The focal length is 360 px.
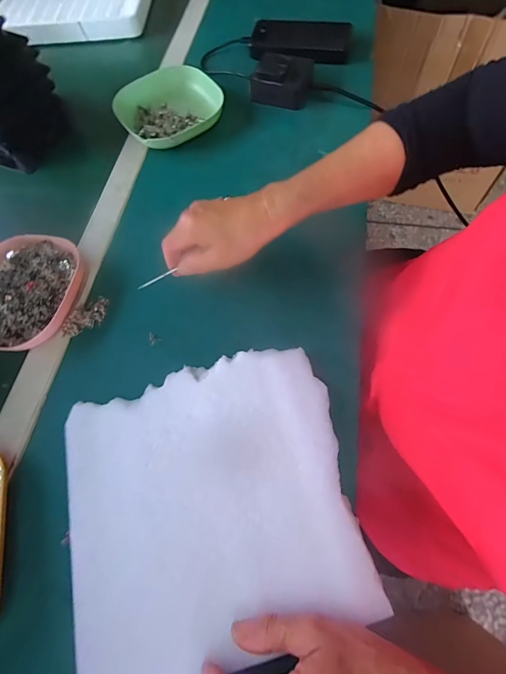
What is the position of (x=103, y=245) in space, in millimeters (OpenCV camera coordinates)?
(-179, -111, 418)

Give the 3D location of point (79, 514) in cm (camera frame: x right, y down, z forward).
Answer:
(-14.4, 14.4, 31.2)

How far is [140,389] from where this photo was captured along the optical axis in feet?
1.151

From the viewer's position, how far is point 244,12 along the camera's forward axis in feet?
1.962

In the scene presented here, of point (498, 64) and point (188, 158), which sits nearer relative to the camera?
point (498, 64)

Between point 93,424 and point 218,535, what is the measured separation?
147mm

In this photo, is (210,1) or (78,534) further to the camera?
(210,1)

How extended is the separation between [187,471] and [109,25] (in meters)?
0.728

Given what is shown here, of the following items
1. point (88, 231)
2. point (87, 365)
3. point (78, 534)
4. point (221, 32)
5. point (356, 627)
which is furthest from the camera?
point (221, 32)

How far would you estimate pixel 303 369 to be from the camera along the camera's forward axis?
0.346 meters

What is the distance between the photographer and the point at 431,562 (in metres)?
0.366

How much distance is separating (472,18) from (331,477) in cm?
99.7

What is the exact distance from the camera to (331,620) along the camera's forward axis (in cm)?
27.2

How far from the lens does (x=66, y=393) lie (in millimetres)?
357

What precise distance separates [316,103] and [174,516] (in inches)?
21.28

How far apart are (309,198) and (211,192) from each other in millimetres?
197

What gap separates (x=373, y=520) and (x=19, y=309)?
16.54 inches

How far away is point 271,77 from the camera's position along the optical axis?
457 millimetres

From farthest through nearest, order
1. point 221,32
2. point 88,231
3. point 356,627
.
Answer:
point 221,32
point 88,231
point 356,627

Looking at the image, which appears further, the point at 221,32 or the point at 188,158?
the point at 221,32

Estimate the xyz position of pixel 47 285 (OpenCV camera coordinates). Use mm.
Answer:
(-224, -58, 383)

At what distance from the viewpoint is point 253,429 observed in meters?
0.330

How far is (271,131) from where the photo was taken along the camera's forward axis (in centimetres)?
49.3
